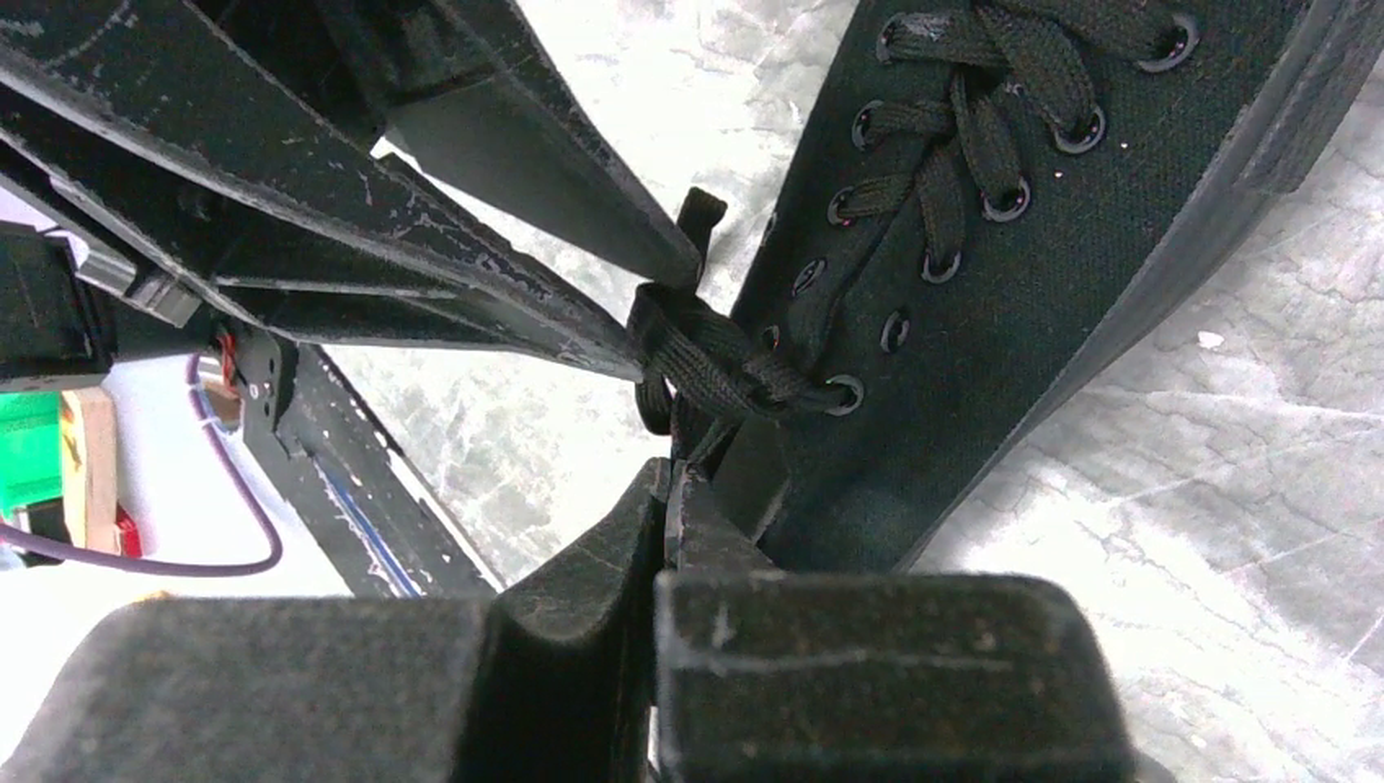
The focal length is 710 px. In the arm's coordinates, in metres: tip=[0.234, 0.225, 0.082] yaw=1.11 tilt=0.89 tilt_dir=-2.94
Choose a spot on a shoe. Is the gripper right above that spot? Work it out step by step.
Shoe: pixel (1055, 147)
Going straight down, the gripper lands at: (841, 411)
Offset right in the image ≈ 0.061 m
Offset up in the image ≈ 0.065 m
Image right, in the arm's axes = (cos(yaw), sin(yaw)) = (cos(1.11), sin(1.11)) = (0.445, 0.896)
Image up, in the arm's axes = (-sin(yaw), cos(yaw)) = (-0.896, 0.445)
Move = offset right × image right + offset up × image up = 0.061 × (0.445, 0.896) + 0.065 × (-0.896, 0.445) = (-0.031, 0.084) m
New position = tip + move = (0.234, 0.225) + (-0.031, 0.084) = (0.203, 0.309) m
Length of the move = √((-0.031)² + 0.084²) = 0.090 m
Lined up (within 0.02 m)? 0.090 ≥ 0.02, so no
